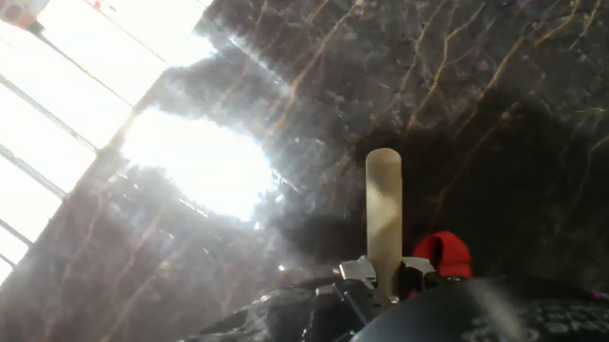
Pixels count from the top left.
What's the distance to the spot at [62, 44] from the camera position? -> around 0.362 metres
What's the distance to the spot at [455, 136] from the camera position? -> around 0.374 metres
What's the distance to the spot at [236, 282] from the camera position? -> around 0.369 metres
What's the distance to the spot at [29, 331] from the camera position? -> around 0.362 metres
